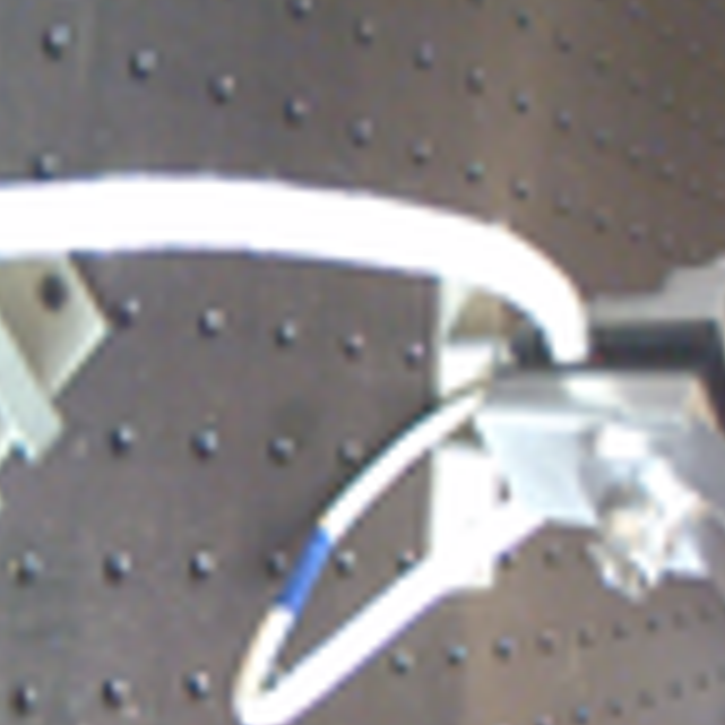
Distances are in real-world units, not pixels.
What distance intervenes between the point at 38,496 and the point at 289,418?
0.256ft

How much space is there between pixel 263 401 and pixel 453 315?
78 mm

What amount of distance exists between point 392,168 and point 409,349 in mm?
45

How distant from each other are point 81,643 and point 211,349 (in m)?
0.07

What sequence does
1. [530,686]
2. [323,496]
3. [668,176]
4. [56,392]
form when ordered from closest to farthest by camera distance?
1. [56,392]
2. [323,496]
3. [530,686]
4. [668,176]

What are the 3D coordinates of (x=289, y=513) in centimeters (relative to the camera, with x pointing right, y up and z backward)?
(-2.2, -3.3, -26.5)

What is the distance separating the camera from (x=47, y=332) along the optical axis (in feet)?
0.71

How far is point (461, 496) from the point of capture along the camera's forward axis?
1.007 ft

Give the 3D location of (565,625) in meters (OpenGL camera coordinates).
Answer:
(0.080, -0.078, -0.346)

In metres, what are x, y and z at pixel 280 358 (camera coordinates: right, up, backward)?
(-0.024, 0.001, -0.264)

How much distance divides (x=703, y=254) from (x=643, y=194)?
0.180 ft

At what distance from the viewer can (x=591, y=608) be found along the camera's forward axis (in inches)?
14.04

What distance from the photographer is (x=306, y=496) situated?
0.882ft

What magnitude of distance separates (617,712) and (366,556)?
15.7 centimetres

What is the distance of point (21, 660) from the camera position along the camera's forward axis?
21.2cm

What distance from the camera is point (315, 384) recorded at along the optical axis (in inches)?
10.67

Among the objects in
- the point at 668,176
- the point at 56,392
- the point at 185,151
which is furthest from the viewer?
the point at 668,176

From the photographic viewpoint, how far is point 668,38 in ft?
1.32

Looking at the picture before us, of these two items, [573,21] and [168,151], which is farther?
[573,21]

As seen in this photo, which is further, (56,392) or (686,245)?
(686,245)

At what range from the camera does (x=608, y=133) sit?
14.56 inches

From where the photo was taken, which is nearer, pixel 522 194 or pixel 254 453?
pixel 254 453

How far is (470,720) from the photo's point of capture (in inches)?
12.28
